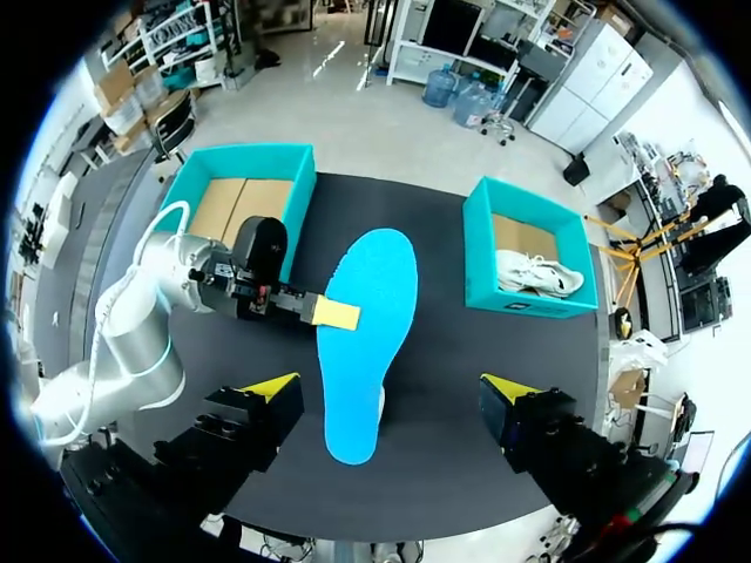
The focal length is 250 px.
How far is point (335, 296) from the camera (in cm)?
23.0
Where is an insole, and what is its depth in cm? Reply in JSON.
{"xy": [366, 340], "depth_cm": 22.6}
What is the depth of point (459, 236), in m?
0.629
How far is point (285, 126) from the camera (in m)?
1.607
